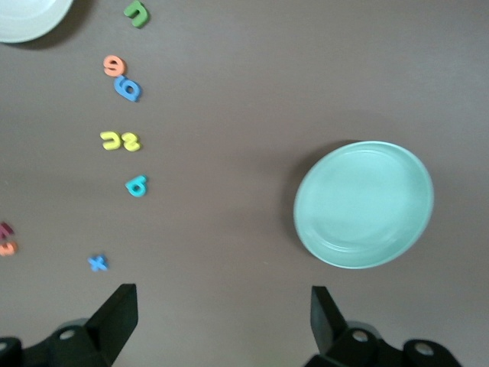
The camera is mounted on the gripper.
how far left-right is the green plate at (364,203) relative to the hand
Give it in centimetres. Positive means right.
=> +19.1
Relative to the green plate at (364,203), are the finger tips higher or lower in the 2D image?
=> lower
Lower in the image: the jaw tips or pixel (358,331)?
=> pixel (358,331)
